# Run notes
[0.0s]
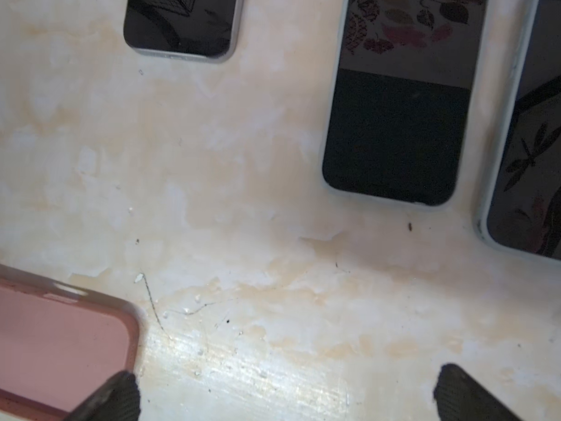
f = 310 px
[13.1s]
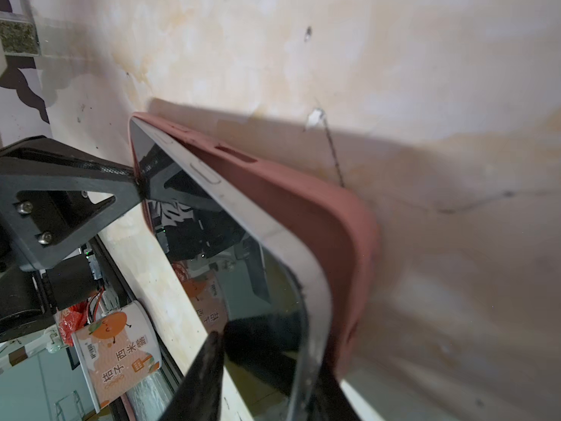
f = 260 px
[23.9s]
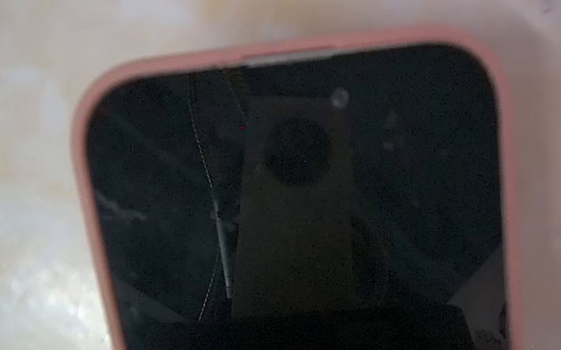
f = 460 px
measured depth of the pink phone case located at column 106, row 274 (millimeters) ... 81
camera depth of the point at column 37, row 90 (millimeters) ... 124
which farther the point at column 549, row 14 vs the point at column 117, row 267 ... point at column 549, row 14
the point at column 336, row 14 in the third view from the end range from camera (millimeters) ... 178
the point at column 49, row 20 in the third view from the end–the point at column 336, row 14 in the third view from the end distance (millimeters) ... 187
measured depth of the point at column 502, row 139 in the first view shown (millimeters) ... 153
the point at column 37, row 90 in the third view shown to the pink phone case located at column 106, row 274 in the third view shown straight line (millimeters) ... 62
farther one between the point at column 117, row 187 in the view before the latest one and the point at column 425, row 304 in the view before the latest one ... point at column 117, row 187 in the view before the latest one
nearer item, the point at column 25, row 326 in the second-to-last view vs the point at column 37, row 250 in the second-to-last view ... point at column 37, row 250 in the second-to-last view
